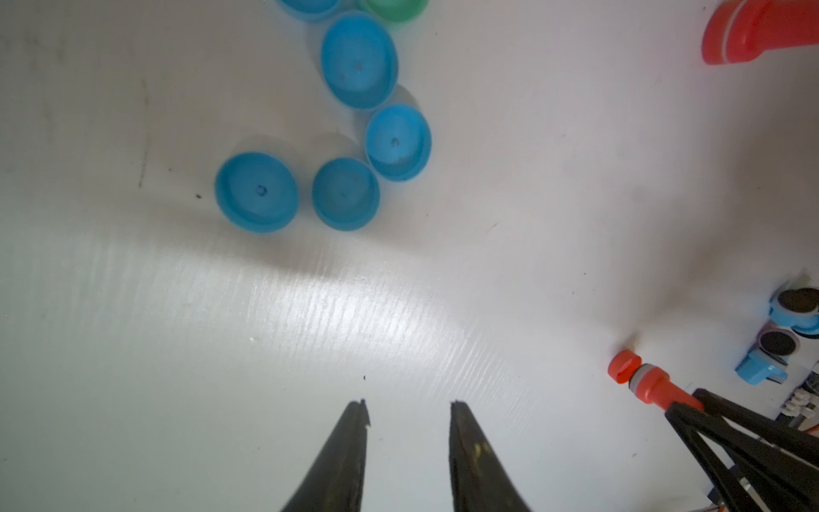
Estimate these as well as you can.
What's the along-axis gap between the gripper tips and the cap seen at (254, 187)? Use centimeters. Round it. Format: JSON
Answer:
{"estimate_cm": 4}
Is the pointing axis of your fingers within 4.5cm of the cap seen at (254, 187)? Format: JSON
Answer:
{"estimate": false}
